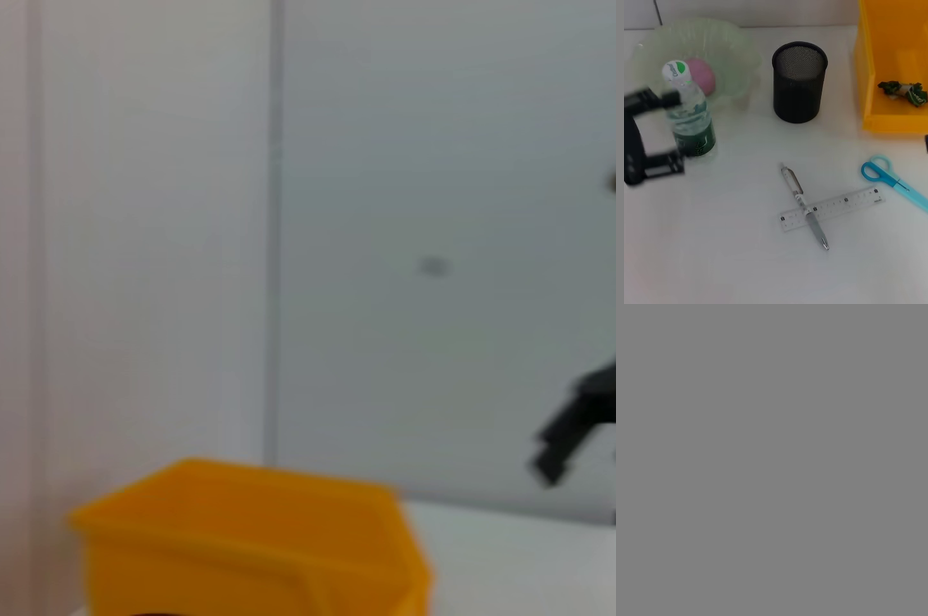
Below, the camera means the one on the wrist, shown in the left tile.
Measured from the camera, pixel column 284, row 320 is 945 mm away.
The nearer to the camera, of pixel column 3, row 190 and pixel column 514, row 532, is pixel column 3, row 190.
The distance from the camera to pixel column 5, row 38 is 557 mm.
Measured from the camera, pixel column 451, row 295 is 876 mm away.
